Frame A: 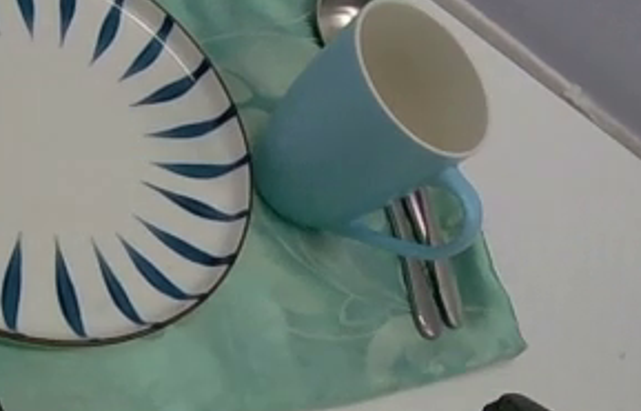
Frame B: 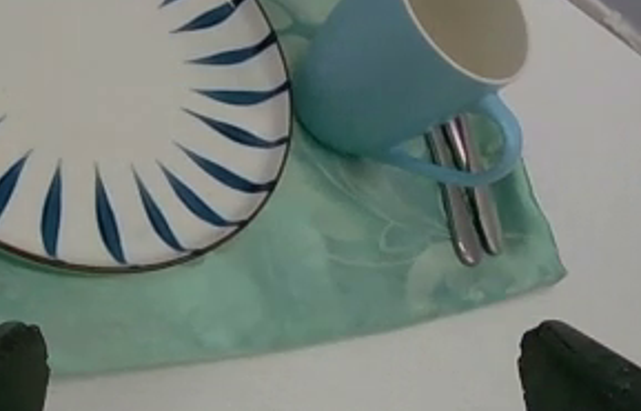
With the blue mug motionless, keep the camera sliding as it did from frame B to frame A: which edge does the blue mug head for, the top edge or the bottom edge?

the bottom edge

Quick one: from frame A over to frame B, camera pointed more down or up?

down

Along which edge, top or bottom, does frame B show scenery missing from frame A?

bottom

